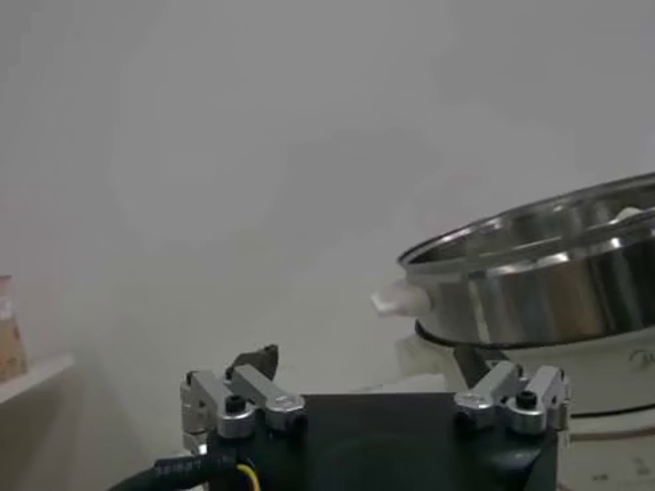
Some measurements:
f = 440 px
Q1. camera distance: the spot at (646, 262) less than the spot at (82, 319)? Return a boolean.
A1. true

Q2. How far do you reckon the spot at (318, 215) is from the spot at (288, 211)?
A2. 48 millimetres

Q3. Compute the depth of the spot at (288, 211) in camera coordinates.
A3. 721 millimetres

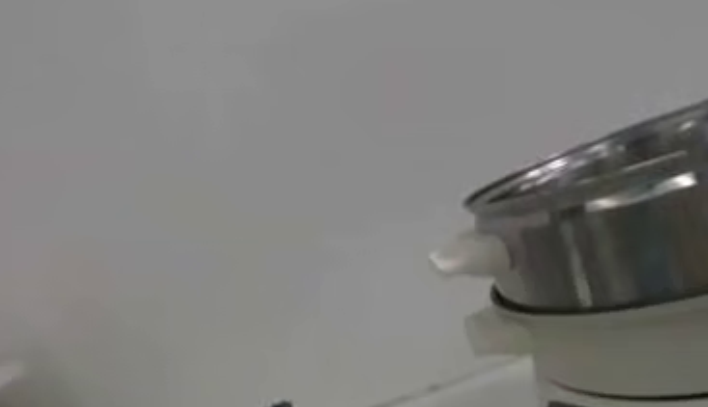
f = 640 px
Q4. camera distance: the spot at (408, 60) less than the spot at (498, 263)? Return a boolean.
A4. false

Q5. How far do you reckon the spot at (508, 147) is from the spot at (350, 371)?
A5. 322 millimetres

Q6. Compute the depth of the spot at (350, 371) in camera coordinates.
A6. 755 millimetres

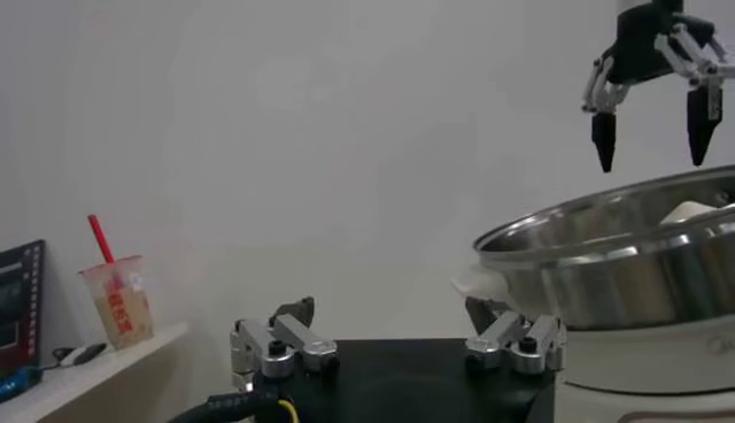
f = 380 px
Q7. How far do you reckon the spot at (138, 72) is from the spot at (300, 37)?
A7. 339 millimetres

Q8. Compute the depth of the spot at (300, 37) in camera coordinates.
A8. 726 millimetres

